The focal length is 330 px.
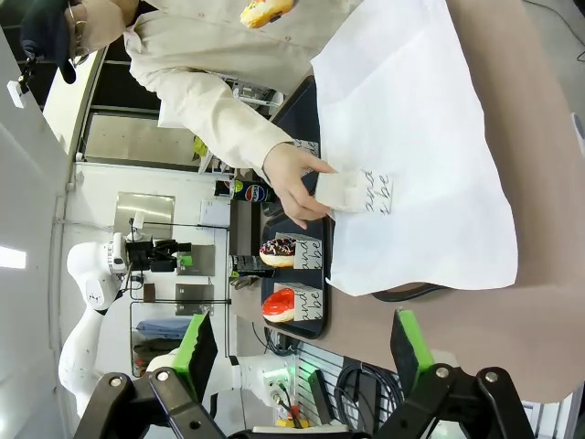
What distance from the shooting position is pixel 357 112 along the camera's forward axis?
18.39 inches

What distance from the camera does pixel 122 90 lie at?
4.068 m

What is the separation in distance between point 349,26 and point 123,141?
174.30 inches

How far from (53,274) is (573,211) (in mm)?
4447

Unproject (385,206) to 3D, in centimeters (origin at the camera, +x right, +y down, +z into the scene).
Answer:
(11.6, -2.5, 40.6)

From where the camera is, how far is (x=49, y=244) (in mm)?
3214

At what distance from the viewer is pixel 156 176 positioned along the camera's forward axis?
4.217 m

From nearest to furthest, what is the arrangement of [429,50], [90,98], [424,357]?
1. [424,357]
2. [429,50]
3. [90,98]

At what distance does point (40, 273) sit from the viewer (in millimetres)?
2981

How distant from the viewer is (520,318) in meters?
0.248

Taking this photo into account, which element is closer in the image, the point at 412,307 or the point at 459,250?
the point at 459,250

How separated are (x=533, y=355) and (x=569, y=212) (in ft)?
0.431

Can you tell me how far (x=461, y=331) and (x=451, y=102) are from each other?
0.245 metres

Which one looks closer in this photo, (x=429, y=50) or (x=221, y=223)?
(x=429, y=50)

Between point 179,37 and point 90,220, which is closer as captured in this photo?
point 179,37

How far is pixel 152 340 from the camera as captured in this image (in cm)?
383.7

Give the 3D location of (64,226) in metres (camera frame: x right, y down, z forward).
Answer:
(-3.028, 0.004, 3.658)

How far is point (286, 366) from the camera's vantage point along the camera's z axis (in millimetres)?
1016

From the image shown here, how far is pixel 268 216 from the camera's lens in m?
0.852

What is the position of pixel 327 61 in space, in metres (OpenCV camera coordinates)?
(0.061, -0.290, 0.535)

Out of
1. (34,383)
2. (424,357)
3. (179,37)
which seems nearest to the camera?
(424,357)

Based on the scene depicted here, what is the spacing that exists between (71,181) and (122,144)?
0.876 meters

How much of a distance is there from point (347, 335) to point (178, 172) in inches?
168.34
